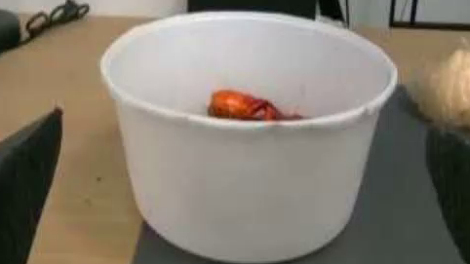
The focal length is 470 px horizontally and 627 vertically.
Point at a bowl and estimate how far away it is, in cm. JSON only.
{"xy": [245, 138], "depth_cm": 28.5}
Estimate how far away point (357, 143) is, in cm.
31.5
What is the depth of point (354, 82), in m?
0.412
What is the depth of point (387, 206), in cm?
39.5
